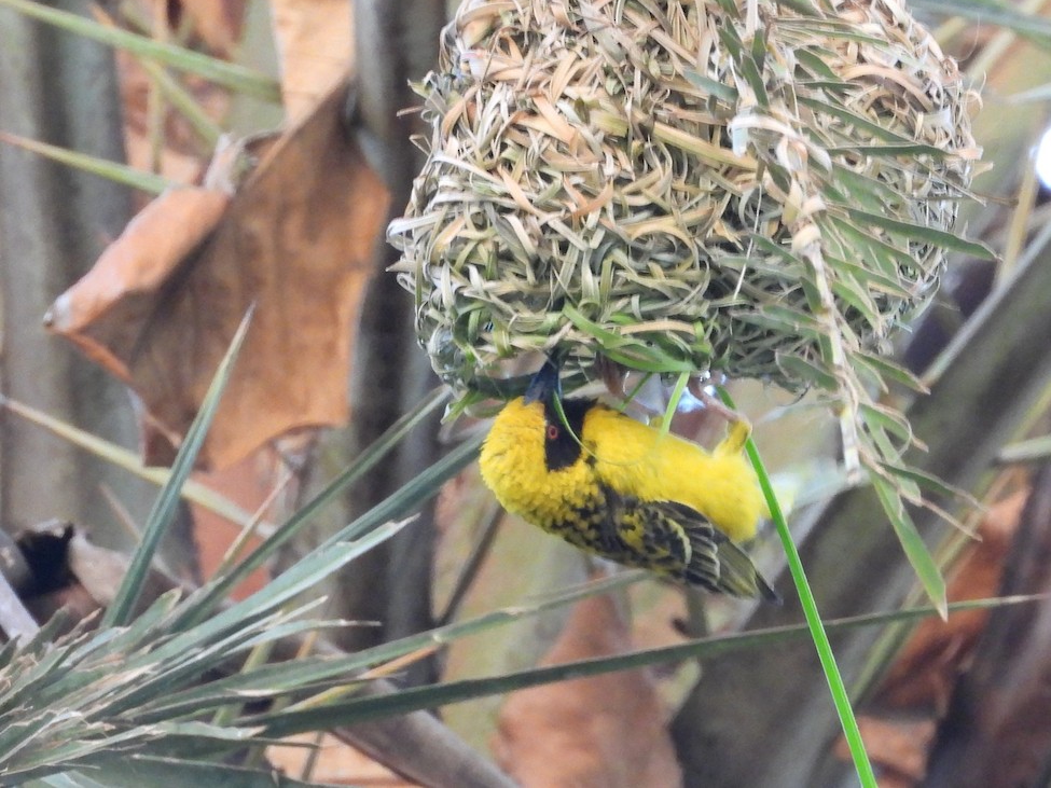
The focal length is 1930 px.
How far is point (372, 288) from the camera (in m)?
0.743
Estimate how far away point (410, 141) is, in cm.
69.2
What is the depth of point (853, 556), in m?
0.806
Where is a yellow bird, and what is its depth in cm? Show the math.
Position in the image: (626, 488)
Edge pixels: (492, 428), (776, 594)
Size in the image = √((776 - 492)² + (594 - 428)²) = 329 px
Actual size ≈ 11.0 cm
Depth = focal length × actual size / size in the image = 1930 × 11.0 / 329 = 64.5 cm
